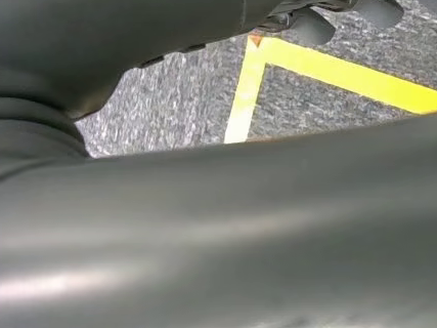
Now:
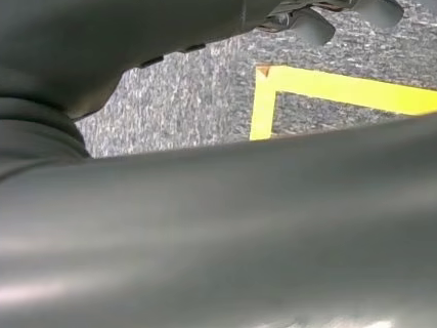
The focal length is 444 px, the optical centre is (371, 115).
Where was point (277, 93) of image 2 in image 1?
[267, 65]
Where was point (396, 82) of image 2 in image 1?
[389, 73]
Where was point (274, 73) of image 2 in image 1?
[266, 44]
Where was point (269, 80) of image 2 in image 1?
[260, 51]
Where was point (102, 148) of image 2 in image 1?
hidden
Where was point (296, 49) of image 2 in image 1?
hidden
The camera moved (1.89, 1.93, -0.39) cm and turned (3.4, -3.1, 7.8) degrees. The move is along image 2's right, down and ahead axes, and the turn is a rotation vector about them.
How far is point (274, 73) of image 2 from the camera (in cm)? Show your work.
Same point in image 1: (266, 44)
Lens distortion: small
Without the rotation = (266, 44) rotated by (-3.4, 3.1, -7.8) degrees = (285, 84)
Disparity in x = 285 - 274 = 11 px
Pixels from centre = 285 - 371 = -86 px
Depth = (focal length · move right - pixels from centre · move ahead) / disparity = (444 · 1.89 - (-86) · (-0.39)) / 11 = (839.16 - 33.54) / 11 = 805.62 / 11 = 73.2 cm
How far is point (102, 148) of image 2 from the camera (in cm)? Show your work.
Same point in image 1: hidden, so can't triangulate
Estimated depth ≈ 88.9 cm
